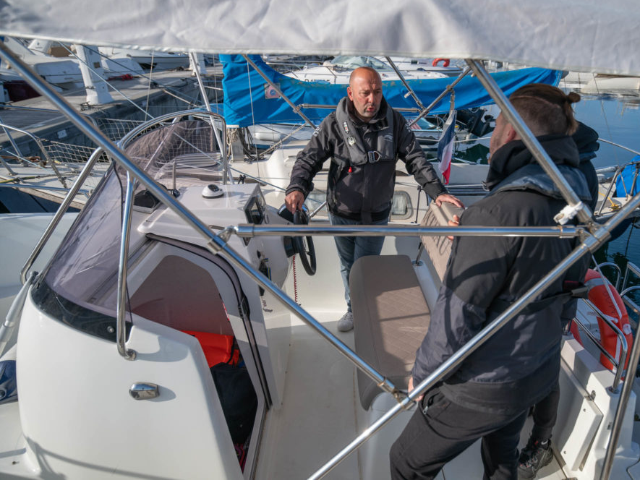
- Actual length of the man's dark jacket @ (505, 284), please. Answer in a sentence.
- The object referred to as the man's dark jacket @ (505, 284) is roughly 2.3 feet long.
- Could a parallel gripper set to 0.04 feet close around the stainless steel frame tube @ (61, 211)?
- no
